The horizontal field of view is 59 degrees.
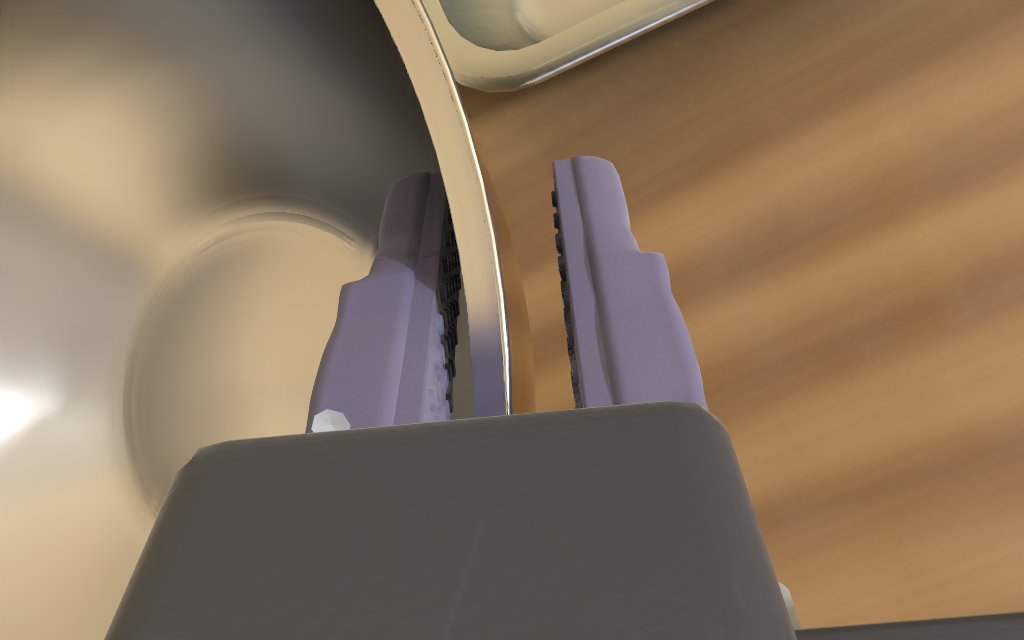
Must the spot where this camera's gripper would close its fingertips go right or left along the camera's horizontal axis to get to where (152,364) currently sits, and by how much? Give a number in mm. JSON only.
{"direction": "left", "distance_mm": 115}

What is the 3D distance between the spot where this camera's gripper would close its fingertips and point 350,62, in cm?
7.7

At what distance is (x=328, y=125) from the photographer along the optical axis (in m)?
0.244

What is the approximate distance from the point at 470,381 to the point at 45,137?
0.491 feet

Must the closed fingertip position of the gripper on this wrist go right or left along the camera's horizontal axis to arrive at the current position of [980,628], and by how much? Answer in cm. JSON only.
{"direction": "right", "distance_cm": 3.3}

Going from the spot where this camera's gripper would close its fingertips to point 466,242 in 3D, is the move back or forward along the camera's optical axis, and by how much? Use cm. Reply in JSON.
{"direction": "back", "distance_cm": 4.5}

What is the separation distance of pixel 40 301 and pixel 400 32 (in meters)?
0.210

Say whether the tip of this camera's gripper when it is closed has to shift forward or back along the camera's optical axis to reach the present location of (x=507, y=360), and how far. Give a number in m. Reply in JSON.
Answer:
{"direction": "back", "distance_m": 0.052}

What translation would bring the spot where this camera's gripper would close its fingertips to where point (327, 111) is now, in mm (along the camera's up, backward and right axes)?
(34, -73, -48)

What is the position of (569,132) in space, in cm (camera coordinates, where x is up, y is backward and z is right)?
(7.0, -34.0, 2.1)

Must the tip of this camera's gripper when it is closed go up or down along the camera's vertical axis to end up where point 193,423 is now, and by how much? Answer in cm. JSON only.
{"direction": "down", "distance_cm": 5.3}

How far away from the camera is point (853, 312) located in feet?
0.972

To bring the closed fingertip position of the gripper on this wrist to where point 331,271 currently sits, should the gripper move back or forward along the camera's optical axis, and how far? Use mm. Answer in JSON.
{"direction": "forward", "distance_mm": 104}

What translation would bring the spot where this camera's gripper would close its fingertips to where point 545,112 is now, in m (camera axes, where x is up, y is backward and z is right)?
(0.058, -0.177, 0.014)

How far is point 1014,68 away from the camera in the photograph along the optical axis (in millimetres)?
282

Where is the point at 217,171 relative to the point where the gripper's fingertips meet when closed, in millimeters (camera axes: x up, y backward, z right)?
(24, -107, -87)

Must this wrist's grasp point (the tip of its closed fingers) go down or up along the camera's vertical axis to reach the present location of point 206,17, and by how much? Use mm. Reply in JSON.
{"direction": "up", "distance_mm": 58}

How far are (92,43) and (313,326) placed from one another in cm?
9.8

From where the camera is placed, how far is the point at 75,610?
27.1 cm

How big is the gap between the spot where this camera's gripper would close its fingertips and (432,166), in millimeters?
56
